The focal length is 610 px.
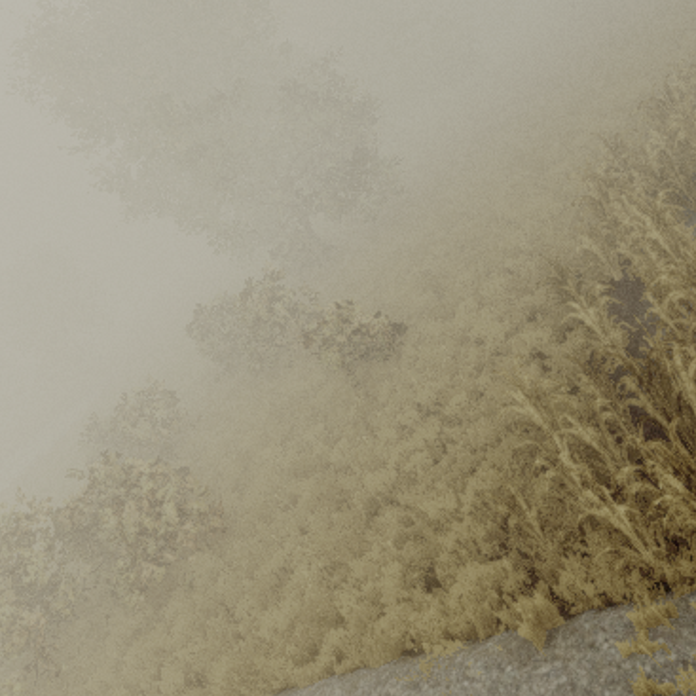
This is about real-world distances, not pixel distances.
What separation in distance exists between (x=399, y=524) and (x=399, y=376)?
461 cm

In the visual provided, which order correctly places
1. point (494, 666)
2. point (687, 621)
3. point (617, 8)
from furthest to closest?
point (617, 8) > point (494, 666) > point (687, 621)

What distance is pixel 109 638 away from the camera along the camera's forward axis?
12924 mm

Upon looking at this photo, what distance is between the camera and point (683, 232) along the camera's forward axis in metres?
10.0

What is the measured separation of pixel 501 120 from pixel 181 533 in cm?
2518

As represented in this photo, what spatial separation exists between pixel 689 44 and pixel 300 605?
68.9 feet

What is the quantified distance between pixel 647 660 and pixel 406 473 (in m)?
5.28

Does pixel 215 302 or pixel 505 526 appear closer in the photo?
pixel 505 526

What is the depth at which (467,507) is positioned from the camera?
8.91 meters

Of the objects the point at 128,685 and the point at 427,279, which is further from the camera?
the point at 427,279

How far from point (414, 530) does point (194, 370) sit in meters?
18.5

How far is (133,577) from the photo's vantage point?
12.7 m

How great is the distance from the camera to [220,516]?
1396cm

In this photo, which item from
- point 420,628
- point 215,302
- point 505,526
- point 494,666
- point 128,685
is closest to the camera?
point 494,666

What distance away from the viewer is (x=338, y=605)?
9.05 meters

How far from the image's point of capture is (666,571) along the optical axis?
6503 millimetres

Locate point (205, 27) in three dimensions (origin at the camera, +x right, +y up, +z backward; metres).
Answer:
(-6.13, 13.75, -23.92)

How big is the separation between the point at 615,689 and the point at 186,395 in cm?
2143

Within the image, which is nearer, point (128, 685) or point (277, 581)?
point (277, 581)
